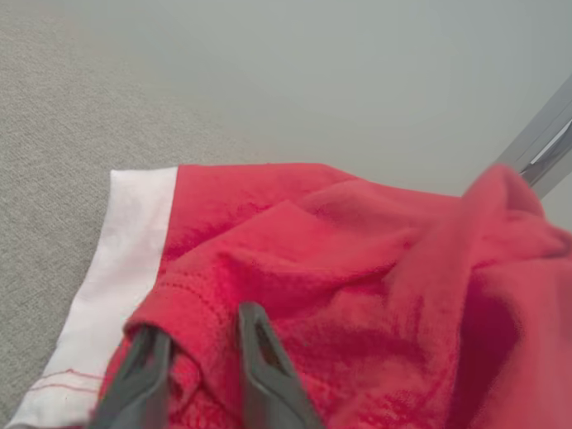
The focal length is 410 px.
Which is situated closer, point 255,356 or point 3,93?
point 255,356

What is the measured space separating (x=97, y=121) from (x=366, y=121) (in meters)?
0.432

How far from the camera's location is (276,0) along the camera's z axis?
605 mm

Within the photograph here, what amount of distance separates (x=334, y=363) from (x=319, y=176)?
0.323 ft

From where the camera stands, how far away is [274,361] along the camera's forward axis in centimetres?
7.7

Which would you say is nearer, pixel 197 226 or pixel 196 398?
pixel 196 398

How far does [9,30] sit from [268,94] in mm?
398

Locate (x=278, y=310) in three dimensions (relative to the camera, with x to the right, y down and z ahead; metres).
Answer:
(-0.002, 0.023, 0.097)

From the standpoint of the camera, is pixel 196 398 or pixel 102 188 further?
pixel 102 188

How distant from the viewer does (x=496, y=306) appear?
0.081 meters

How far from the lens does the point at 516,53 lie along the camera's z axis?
20.81 inches

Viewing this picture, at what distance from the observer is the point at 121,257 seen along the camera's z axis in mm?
138

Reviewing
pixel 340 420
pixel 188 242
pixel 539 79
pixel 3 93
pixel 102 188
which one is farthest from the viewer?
pixel 539 79

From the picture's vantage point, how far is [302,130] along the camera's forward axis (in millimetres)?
645

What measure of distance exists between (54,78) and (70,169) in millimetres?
107

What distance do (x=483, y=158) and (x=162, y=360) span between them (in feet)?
1.873

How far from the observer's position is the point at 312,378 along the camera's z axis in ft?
0.286

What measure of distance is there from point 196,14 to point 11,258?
605 mm

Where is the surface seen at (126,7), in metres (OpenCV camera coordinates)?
(-0.265, -0.343, 0.692)

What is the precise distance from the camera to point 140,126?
26.3 centimetres

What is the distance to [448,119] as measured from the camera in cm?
57.3

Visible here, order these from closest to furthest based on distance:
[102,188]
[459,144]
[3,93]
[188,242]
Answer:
[188,242], [102,188], [3,93], [459,144]

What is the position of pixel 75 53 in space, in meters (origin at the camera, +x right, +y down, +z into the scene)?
(-0.166, -0.129, 0.318)
